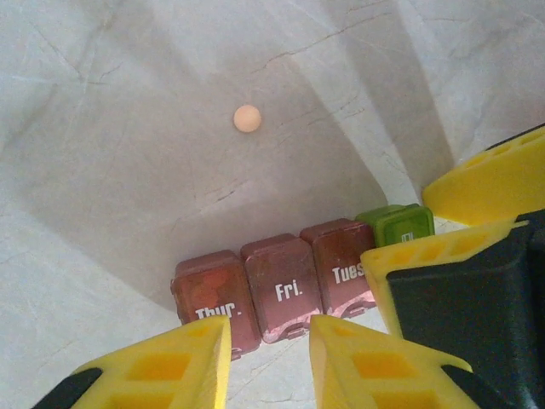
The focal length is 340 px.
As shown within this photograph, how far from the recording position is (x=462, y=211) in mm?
163

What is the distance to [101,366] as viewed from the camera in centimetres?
6.4

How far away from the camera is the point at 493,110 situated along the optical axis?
17.8 centimetres

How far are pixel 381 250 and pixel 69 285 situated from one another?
12.5 centimetres

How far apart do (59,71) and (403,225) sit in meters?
0.150

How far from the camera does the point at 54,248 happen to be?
13.1cm

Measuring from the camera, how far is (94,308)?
0.137 meters

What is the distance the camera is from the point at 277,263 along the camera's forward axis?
5.23 inches

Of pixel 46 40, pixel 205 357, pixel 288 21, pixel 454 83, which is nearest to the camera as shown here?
pixel 205 357

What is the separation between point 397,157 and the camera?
16.6 cm

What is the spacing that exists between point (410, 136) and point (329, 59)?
56 mm

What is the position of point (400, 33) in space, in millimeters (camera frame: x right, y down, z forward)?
(64, -82, 159)

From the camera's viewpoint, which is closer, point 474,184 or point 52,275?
point 52,275

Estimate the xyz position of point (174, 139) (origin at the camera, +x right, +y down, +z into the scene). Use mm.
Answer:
(-38, -27, 138)

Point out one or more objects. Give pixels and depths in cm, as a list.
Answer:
- single round peach pill (248, 118): 14.0 cm
- containers (289, 285): 13.4 cm
- green box (399, 225): 14.3 cm
- table (120, 188): 13.4 cm

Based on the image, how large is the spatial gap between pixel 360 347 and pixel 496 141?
165mm

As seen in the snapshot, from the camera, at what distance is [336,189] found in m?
0.160

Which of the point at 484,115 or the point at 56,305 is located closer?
the point at 56,305
